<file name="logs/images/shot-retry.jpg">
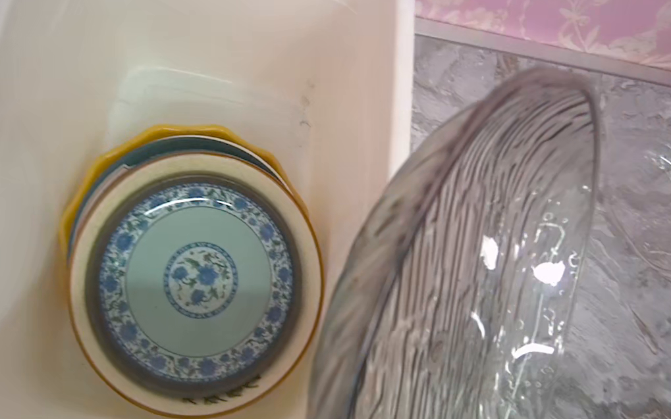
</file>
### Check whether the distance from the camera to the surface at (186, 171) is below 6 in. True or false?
False.

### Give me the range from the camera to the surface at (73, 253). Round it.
11 in.

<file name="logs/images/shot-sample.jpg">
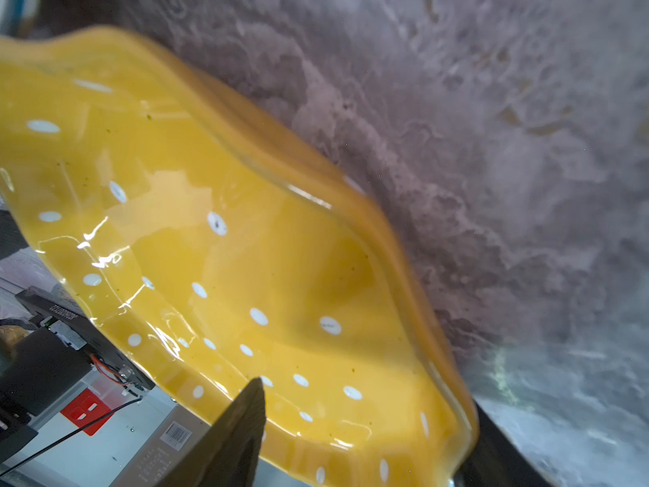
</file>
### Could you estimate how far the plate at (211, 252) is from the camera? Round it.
4 in.

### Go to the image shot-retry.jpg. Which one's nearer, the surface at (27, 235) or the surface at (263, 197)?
The surface at (27, 235).

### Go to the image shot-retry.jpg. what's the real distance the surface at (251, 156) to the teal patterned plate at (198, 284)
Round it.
4 in.

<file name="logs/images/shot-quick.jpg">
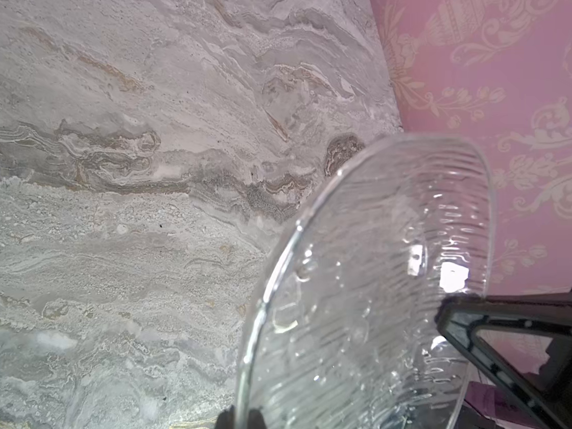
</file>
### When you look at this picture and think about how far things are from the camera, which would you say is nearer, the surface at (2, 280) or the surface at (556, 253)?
The surface at (2, 280).

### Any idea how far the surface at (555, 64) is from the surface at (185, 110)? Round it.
23 in.

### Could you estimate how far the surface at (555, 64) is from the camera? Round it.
24 in.

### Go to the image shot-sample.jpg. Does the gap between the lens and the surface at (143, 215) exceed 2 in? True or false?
True.

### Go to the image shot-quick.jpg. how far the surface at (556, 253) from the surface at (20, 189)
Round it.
31 in.

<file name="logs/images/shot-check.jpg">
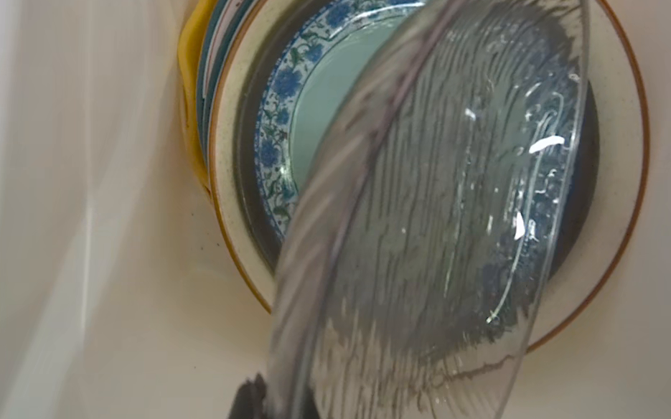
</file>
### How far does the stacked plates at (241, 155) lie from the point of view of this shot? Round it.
8 in.

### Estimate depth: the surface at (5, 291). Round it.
4 in.

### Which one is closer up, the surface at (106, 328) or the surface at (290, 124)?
The surface at (106, 328).

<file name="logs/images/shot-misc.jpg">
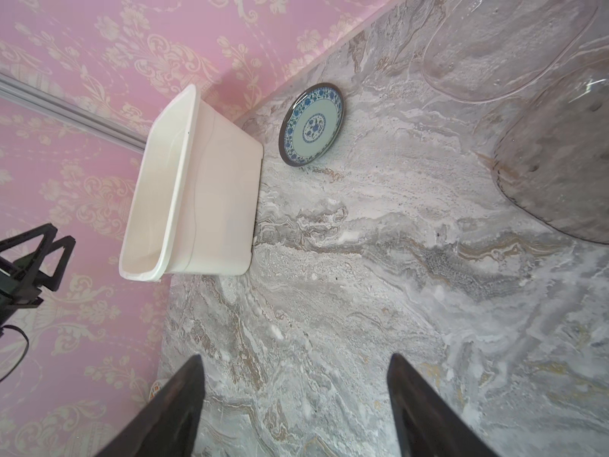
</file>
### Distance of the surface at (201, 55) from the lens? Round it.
21 in.

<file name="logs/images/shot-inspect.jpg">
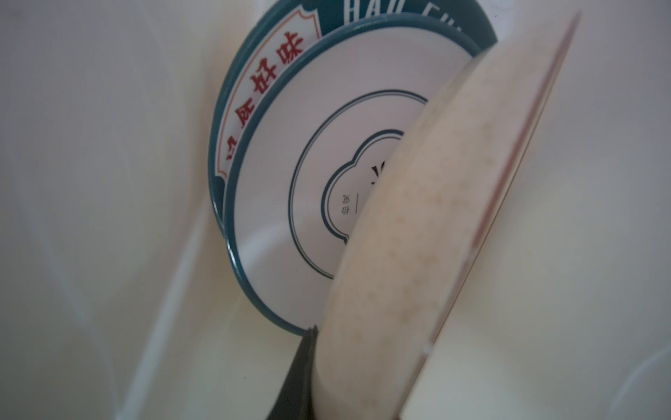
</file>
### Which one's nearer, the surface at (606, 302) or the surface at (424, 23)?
The surface at (424, 23).

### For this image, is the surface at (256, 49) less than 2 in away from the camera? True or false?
False.

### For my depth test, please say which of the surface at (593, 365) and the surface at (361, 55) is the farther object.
The surface at (593, 365).

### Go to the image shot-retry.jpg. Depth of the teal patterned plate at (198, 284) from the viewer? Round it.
13 in.

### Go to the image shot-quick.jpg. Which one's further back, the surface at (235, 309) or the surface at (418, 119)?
The surface at (418, 119).

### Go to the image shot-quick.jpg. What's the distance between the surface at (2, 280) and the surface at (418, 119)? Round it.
29 in.

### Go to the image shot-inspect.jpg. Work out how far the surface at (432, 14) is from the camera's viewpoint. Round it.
4 in.

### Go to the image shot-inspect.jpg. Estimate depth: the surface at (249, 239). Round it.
4 in.

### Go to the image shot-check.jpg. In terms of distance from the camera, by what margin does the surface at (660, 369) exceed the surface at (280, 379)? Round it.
4 in.

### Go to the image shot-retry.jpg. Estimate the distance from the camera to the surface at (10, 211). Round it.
10 in.

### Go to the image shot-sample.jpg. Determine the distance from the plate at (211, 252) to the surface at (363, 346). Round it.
3 in.

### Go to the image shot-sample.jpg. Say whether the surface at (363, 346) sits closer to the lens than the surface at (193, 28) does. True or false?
False.

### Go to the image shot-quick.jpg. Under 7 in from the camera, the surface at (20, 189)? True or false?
False.

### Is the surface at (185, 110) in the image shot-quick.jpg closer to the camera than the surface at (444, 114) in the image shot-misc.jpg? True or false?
False.

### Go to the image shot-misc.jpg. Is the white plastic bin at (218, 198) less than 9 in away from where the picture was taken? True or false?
False.

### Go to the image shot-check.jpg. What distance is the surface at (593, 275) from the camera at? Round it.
9 in.

